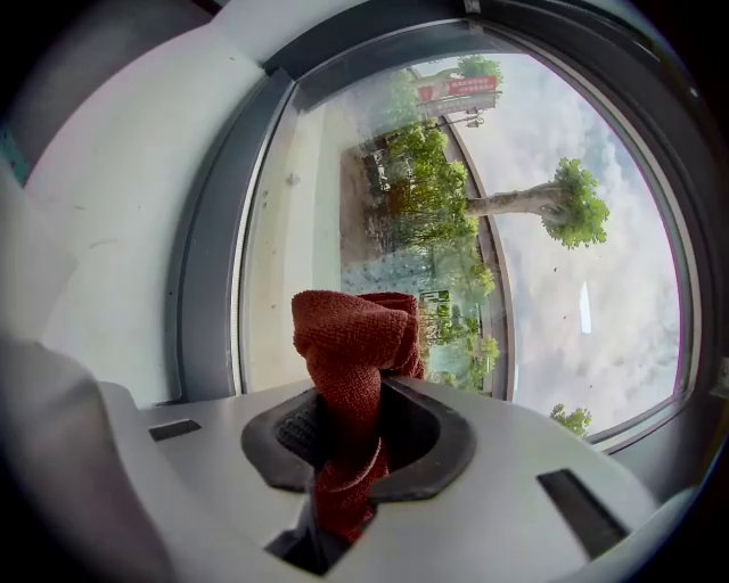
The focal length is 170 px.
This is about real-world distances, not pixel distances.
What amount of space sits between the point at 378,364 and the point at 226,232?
0.285 m

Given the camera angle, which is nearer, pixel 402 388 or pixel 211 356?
pixel 402 388

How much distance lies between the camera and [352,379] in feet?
0.256

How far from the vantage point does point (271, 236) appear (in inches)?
15.95

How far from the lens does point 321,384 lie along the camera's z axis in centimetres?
7.9

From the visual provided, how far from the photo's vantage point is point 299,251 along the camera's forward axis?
0.494 m

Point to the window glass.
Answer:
(478, 229)

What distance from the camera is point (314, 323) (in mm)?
84

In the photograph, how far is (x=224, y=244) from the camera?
216mm

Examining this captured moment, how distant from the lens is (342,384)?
7.7 cm

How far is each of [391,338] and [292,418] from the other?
0.057 m

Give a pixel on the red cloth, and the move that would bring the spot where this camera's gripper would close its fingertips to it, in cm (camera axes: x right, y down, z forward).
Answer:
(351, 343), offset (0.2, -2.6, -2.8)

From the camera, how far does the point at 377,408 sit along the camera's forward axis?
0.268ft

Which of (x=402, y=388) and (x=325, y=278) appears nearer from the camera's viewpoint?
(x=402, y=388)

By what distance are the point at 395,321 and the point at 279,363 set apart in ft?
1.319

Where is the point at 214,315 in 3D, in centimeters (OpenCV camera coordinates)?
(-20.5, 4.0, 19.4)

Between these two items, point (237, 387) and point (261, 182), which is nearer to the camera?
point (237, 387)

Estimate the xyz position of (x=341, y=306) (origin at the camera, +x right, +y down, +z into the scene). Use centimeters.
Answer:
(-1.1, 1.1, 8.9)

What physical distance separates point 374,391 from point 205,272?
0.846 feet
